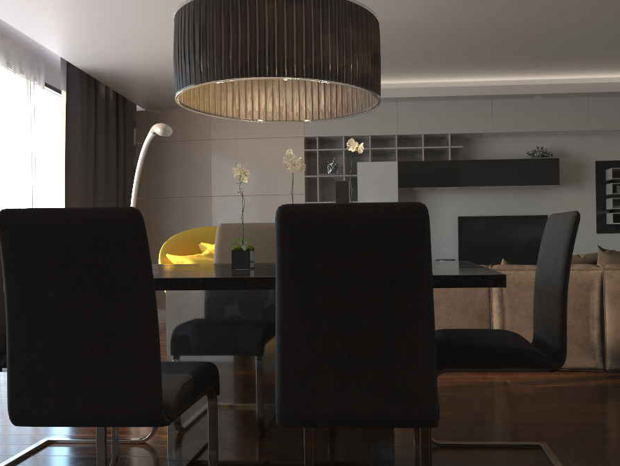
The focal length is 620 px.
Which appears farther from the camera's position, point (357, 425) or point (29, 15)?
point (29, 15)

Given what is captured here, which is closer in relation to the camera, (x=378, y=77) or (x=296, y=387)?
(x=296, y=387)

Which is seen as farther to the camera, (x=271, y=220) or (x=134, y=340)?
(x=271, y=220)

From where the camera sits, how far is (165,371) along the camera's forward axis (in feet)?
6.14

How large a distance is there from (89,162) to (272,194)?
2.09 metres

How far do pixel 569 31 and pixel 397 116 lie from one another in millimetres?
2419

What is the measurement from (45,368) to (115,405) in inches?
8.0

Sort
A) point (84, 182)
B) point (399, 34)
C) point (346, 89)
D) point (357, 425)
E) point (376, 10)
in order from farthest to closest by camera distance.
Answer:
1. point (84, 182)
2. point (399, 34)
3. point (376, 10)
4. point (346, 89)
5. point (357, 425)

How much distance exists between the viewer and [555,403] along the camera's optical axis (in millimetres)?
3094

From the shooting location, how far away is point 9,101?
578 cm

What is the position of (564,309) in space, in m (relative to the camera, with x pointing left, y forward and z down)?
(-0.90, 2.10, 0.27)

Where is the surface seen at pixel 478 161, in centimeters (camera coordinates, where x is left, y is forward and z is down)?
(-202, 723, -85)

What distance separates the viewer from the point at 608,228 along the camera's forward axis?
7371mm

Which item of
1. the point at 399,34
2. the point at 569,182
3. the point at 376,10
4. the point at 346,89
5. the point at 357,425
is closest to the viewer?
the point at 357,425

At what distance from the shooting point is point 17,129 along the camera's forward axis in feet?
19.4

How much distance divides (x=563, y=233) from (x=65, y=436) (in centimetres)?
232

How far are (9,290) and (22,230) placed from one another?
0.54 feet

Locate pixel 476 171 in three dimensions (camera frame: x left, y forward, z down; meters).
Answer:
(-2.00, 7.24, -0.74)

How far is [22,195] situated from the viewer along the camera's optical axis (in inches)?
236

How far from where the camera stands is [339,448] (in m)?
2.38

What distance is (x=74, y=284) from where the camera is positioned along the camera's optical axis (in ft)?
5.22

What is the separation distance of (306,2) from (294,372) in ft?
4.08

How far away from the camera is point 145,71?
20.0 ft
